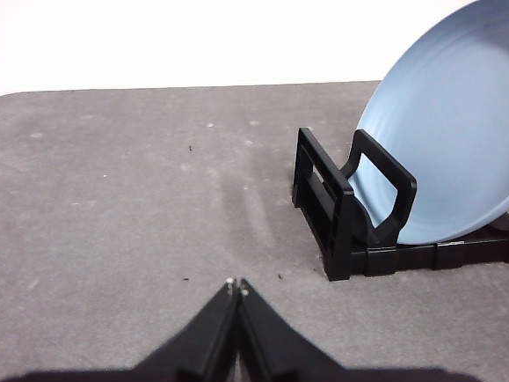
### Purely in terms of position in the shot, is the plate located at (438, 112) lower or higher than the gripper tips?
Higher.

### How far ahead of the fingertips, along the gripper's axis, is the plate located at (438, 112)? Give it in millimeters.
241 millimetres.

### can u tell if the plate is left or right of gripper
Right.

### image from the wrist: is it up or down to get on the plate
Up.

